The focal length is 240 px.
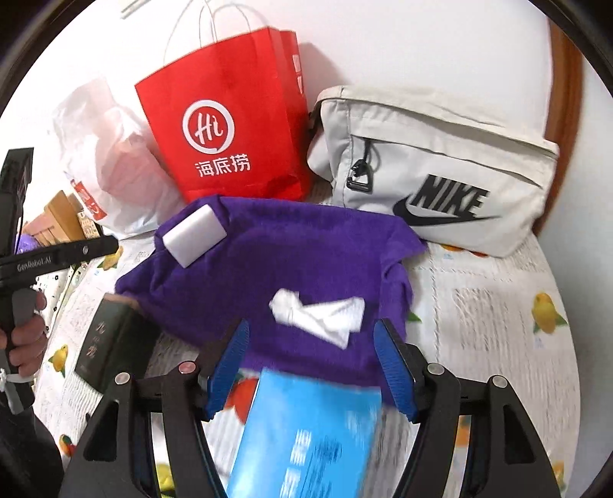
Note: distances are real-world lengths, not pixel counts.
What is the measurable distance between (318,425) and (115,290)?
30.5 centimetres

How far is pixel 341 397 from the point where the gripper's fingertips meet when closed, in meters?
0.057

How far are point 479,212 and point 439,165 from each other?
0.075 meters

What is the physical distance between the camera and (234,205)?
0.344 m

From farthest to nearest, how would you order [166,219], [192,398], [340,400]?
[166,219] > [340,400] > [192,398]

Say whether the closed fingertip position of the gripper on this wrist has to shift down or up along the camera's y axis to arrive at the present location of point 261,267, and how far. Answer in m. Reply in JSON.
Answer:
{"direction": "up", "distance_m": 0.028}

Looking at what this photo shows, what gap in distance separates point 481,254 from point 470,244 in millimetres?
32

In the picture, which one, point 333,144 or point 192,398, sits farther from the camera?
point 333,144

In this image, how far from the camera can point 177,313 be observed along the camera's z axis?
0.837 feet

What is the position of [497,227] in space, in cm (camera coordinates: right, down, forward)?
(23.3, -4.1, 22.7)

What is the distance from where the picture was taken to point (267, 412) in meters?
0.134

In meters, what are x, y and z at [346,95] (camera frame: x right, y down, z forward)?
(0.038, -0.180, 0.210)

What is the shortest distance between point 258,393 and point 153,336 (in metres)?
0.179

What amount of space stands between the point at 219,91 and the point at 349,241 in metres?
0.261

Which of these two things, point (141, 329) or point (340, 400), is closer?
point (340, 400)

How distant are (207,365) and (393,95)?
27.9 cm

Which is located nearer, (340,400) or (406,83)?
(340,400)

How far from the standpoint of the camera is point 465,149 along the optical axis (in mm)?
202

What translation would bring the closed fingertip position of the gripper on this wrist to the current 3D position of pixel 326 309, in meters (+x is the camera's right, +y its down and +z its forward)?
(0.013, 0.011, 0.096)

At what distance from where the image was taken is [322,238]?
308 mm

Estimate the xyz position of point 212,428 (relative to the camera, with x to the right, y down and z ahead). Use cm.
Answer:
(-9.6, 16.3, 17.1)

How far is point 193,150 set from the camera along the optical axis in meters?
0.297

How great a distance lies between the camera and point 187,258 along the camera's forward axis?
0.299 m

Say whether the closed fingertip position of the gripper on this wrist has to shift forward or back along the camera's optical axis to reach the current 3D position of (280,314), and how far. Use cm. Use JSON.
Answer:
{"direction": "forward", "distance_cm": 10.0}

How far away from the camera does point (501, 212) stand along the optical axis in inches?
8.41

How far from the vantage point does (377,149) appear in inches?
9.37

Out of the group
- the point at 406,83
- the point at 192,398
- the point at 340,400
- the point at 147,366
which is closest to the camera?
the point at 192,398
